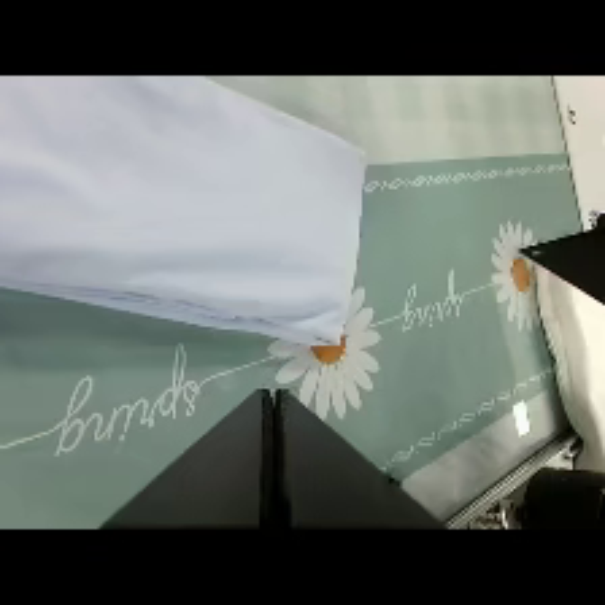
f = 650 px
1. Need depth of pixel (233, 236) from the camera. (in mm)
443
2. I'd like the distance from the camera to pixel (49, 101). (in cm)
36.8
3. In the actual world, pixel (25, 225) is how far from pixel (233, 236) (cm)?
14.1
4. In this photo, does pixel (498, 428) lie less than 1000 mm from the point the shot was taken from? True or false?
True
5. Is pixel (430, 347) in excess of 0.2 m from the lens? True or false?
True
